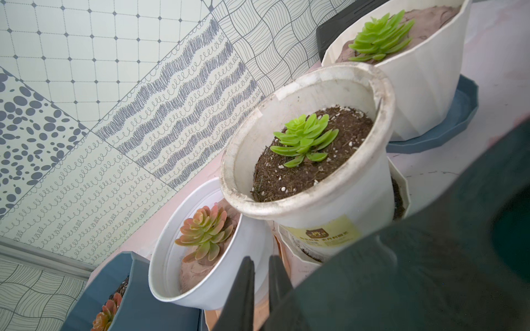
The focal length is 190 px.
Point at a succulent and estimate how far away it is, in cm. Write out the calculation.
Position in the image: (302, 139)
Endpoints: (291, 120), (319, 161)
Size in the image = sqrt((319 - 291)^2 + (161 - 120)^2) = 50 px
True size: about 4.8 cm
Depth = focal length * true size / size in the image = 190 * 4.8 / 50 = 18.2 cm
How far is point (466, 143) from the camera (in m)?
0.21
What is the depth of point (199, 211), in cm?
22.2
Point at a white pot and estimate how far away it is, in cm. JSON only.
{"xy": [422, 71], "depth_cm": 17.4}
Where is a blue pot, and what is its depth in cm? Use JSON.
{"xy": [144, 313], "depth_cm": 20.2}
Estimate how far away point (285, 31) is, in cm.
53.7
